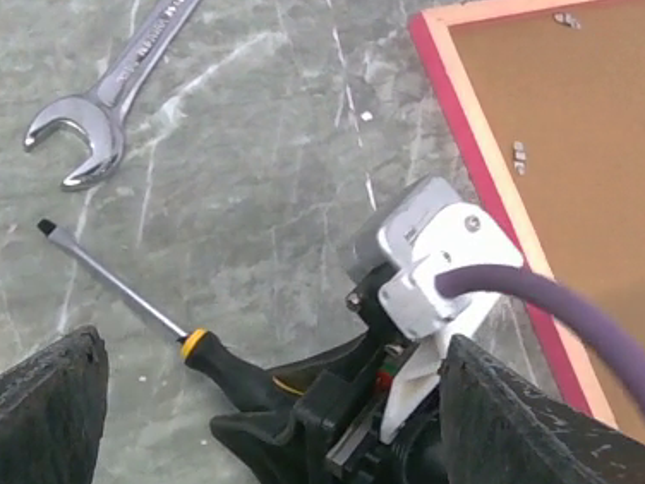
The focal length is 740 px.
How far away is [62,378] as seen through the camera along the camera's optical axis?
117 mm

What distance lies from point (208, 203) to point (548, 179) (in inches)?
9.20

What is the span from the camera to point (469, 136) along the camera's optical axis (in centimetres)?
47.0

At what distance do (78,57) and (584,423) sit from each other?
0.369 metres

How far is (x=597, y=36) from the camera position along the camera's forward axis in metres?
0.555

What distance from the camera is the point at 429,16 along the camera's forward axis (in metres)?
0.480

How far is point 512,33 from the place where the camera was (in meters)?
0.519

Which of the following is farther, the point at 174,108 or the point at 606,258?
the point at 606,258

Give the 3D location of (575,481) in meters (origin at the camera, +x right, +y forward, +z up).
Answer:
(0.027, 0.078, -0.025)

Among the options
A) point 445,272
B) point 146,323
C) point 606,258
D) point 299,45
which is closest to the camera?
point 445,272

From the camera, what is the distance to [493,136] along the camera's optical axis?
0.472m

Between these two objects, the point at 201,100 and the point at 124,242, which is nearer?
the point at 124,242

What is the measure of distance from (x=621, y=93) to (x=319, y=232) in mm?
272

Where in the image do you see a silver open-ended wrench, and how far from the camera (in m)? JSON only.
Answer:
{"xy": [156, 30], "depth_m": 0.422}

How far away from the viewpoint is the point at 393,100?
472 mm

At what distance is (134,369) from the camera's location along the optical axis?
36.8 centimetres

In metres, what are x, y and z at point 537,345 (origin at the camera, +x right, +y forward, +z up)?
(0.134, 0.462, -0.065)

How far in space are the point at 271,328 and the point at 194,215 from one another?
0.074m
